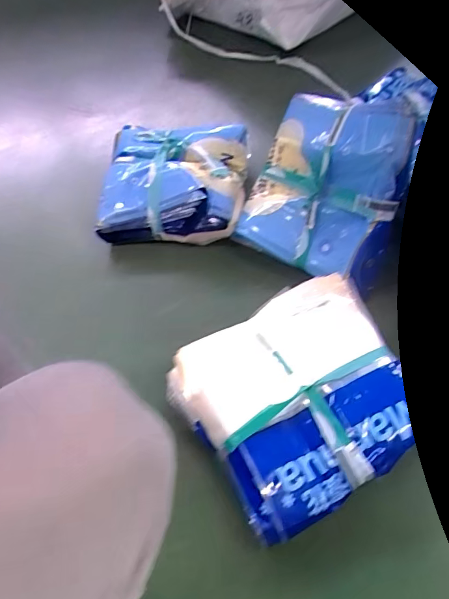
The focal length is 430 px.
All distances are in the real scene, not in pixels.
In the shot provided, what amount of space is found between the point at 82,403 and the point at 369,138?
1.440 ft

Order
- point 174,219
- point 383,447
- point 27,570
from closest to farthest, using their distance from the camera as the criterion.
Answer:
point 27,570 → point 383,447 → point 174,219

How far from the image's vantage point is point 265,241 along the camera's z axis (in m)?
0.616

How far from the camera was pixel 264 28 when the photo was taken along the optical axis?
2.891 feet

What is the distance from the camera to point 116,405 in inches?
9.41

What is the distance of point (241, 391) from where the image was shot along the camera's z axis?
0.516 metres

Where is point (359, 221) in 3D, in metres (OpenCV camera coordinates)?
(0.168, -0.097, 0.538)

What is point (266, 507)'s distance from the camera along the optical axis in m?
0.432

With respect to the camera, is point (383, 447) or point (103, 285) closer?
point (383, 447)

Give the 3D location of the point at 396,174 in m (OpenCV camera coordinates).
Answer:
(0.197, -0.143, 0.496)

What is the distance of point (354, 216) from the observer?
0.542m

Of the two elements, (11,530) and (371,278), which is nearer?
(11,530)

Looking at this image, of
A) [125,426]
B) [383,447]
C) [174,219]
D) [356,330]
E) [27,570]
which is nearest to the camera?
[27,570]

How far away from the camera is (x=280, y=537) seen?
432mm

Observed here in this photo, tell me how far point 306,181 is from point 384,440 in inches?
12.95

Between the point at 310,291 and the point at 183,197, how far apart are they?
0.225 m

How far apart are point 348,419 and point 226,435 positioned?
13.0 cm

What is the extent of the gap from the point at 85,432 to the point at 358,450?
31.6 cm

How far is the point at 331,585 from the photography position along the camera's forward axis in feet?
1.439

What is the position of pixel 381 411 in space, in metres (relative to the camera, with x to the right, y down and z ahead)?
(0.164, 0.116, 0.451)

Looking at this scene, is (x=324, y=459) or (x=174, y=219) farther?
(x=174, y=219)

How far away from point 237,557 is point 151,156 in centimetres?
54.5

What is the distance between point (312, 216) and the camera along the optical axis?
1.866 feet
